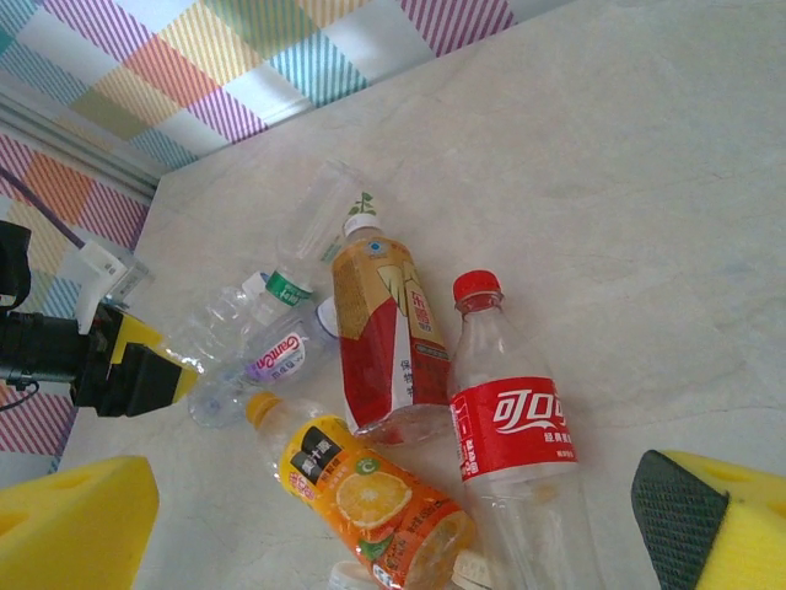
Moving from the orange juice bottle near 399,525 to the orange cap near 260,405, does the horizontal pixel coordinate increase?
no
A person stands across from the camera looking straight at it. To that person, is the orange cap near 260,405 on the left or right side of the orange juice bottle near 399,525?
right
